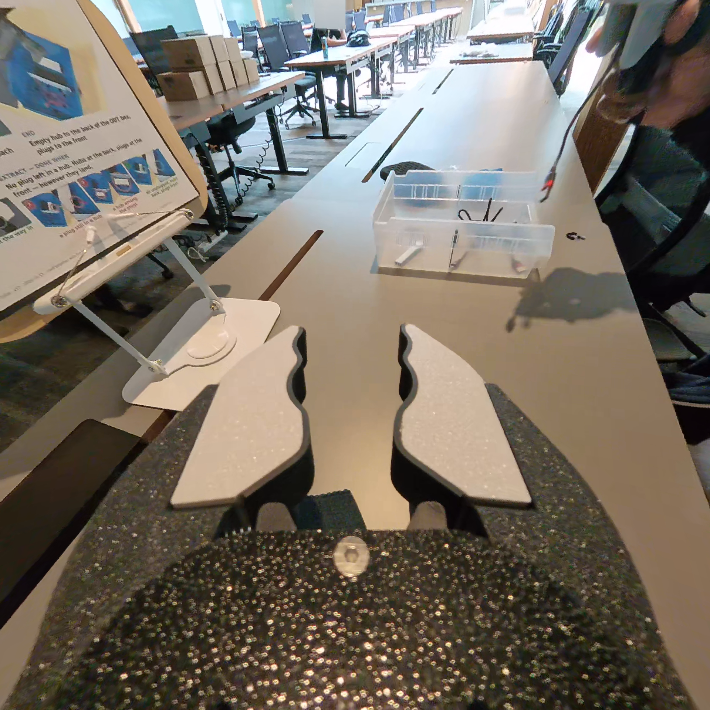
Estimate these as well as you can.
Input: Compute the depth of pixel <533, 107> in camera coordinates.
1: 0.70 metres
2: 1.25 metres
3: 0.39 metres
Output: 2
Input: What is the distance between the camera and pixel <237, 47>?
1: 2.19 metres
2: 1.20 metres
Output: 1
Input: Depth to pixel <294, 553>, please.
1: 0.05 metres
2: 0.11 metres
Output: 1
